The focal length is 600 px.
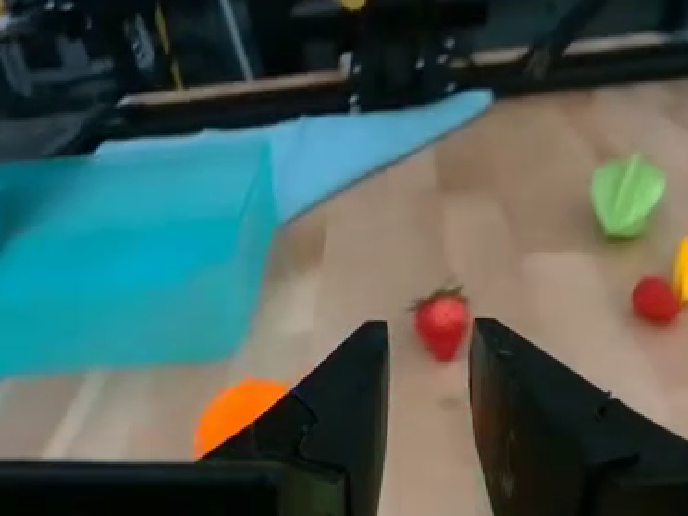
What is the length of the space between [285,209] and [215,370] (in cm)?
17.9

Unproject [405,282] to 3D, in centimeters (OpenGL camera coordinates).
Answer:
(4.2, -1.6, -40.3)

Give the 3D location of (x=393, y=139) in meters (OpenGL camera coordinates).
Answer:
(0.049, 0.116, -0.583)

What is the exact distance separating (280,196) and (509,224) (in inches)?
7.77

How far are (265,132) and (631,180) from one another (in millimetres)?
383

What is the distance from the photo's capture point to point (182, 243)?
1.601 ft

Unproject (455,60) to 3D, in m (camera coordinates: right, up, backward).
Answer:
(0.131, 0.230, -0.685)

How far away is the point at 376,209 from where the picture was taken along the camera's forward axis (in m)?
0.490

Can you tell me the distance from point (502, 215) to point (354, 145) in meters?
0.190

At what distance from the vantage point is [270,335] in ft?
1.245

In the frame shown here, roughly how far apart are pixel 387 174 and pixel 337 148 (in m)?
0.072

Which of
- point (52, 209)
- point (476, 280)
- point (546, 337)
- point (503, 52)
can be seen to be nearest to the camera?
point (546, 337)

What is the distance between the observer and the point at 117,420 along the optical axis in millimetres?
340

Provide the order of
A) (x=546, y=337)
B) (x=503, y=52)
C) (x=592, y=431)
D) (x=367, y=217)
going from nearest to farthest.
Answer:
(x=592, y=431) → (x=546, y=337) → (x=367, y=217) → (x=503, y=52)

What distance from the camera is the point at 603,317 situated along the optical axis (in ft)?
1.134

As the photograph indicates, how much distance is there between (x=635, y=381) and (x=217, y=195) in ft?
1.132

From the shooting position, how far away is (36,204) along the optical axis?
0.512 m

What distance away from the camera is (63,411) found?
13.87 inches

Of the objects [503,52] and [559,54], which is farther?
[503,52]

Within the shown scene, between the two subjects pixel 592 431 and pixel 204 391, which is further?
pixel 204 391

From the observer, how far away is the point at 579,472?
2.36 inches

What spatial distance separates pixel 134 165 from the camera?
49.7cm
